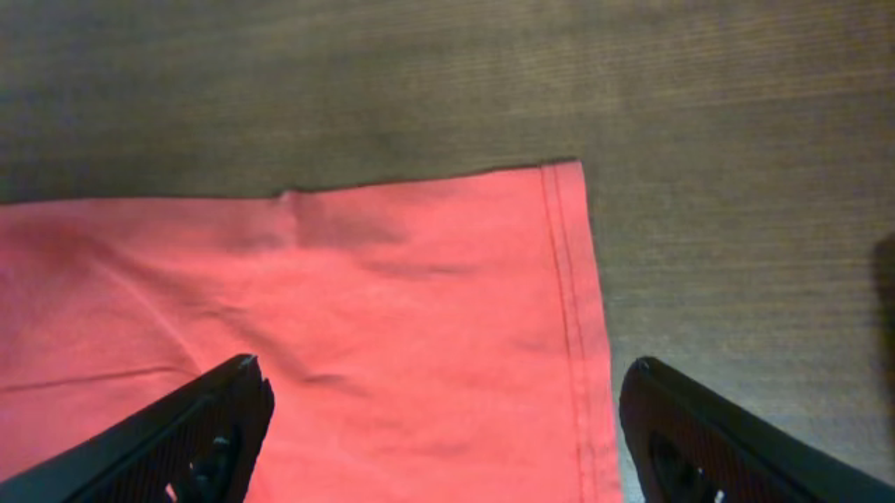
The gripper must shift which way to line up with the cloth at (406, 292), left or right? left
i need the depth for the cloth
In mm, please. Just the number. 221
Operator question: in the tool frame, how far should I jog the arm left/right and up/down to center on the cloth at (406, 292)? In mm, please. left: 19; down: 40
